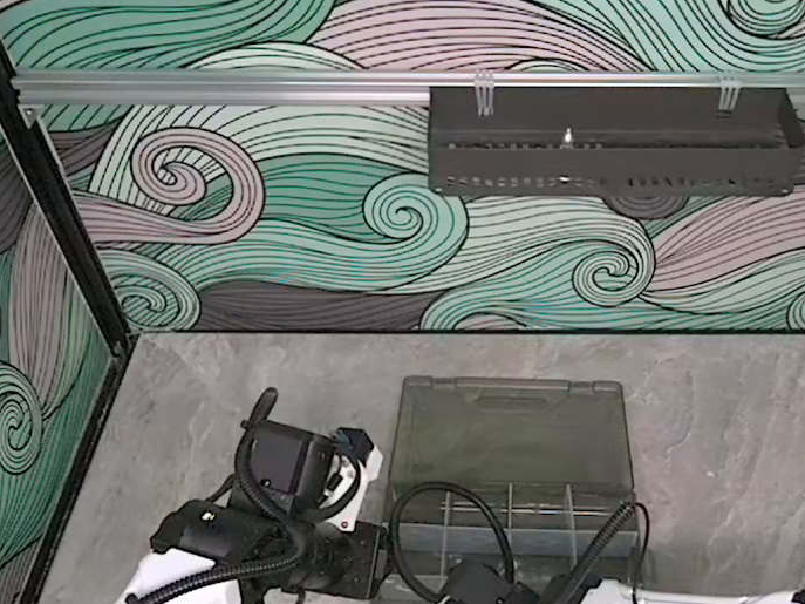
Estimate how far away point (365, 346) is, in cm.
122.7
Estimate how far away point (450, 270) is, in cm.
119.3
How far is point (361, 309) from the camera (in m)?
1.234
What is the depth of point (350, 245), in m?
1.176
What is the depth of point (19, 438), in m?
1.032
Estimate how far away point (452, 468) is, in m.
1.092
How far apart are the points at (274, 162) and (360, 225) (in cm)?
13.8
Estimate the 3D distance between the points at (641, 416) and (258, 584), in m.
0.674
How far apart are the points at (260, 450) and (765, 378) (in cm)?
78.9
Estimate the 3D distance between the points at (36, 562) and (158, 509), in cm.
16.9
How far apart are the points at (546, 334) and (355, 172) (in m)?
0.357
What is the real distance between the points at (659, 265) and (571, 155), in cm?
34.1
